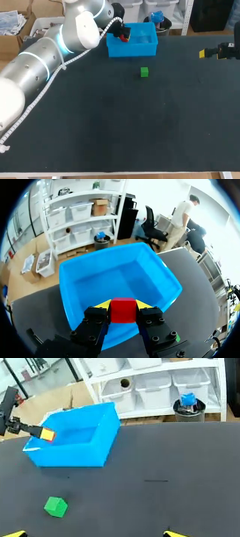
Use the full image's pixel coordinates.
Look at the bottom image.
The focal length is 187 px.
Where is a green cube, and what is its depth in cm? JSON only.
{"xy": [55, 506], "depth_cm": 34.7}
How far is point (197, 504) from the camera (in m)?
0.272
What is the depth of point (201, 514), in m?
0.257
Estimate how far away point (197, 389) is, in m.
1.216
